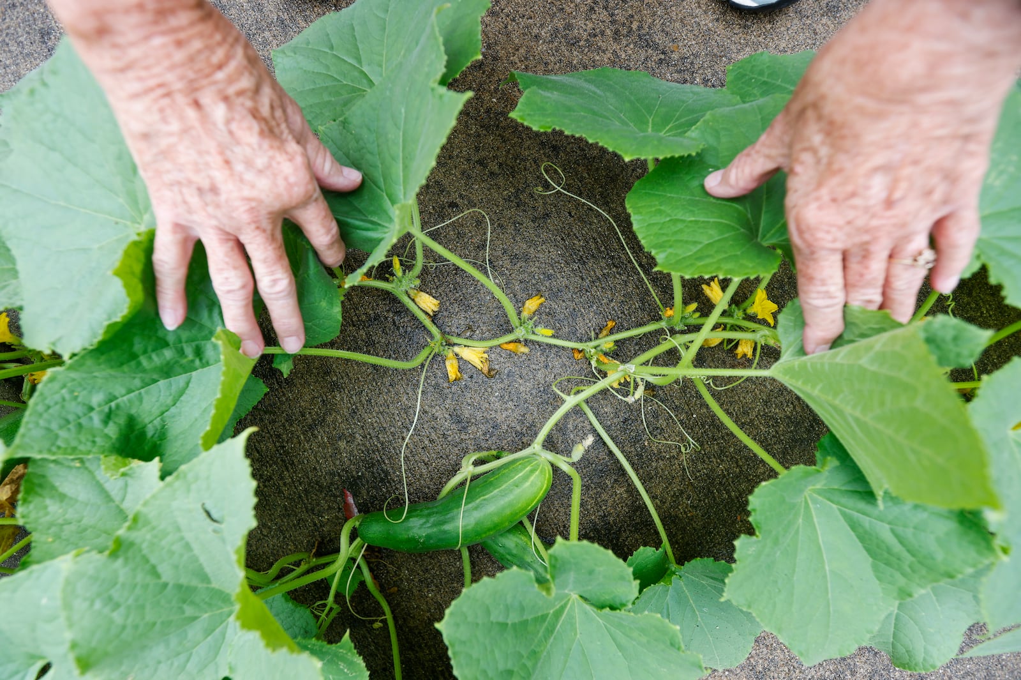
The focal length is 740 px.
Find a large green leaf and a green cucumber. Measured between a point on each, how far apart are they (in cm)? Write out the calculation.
Large green leaf: pixel (842, 557), depth ~ 39.8 cm
Green cucumber: pixel (477, 514), depth ~ 50.2 cm
Gap across the image ~ 20.1 cm
Depth gap = 50.2 - 39.8 = 10.4 cm
Straight-line distance = sqrt(gap across the image**2 + depth gap**2) = sqrt(20.1**2 + 10.4**2) = 22.6 cm
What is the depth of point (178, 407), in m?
0.392
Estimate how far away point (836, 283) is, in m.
0.361
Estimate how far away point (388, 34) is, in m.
0.443
